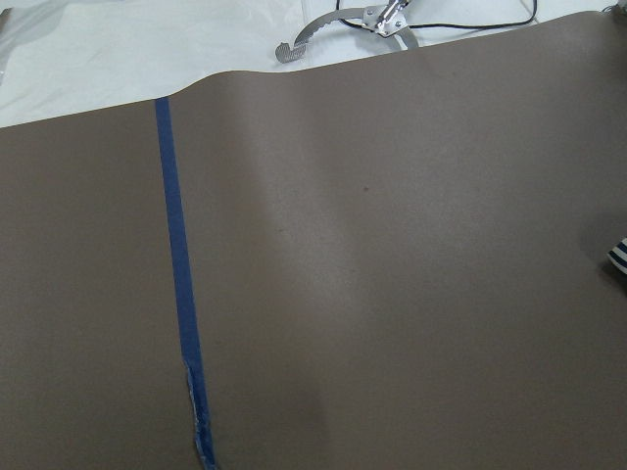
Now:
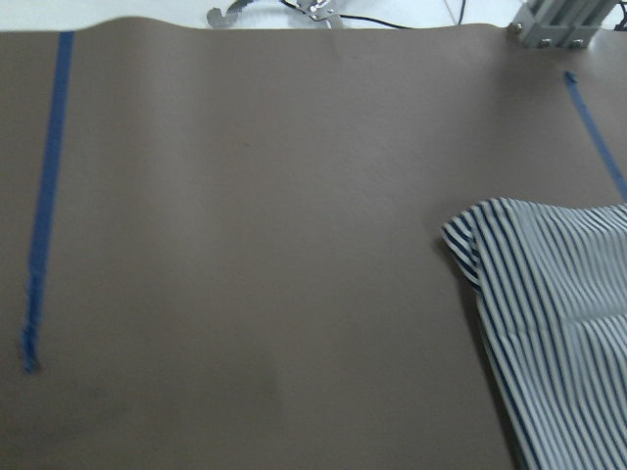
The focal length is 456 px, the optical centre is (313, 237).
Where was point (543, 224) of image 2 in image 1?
out of view
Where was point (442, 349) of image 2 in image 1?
out of view
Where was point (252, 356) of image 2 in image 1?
[434, 429]
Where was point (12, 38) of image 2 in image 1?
[112, 117]
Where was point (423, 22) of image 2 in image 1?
[495, 16]
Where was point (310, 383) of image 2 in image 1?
[504, 452]
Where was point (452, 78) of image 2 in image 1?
[567, 78]
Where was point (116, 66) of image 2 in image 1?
[218, 128]
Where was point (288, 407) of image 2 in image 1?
out of view
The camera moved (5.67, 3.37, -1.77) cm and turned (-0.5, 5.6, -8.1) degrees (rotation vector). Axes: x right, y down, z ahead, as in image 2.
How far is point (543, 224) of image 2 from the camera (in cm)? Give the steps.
Match in image 1: out of view, so can't triangulate
Depth by eye ≈ 30.6 cm
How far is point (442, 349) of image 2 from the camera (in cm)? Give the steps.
Match in image 1: out of view, so can't triangulate
Depth by eye ≈ 26.4 cm
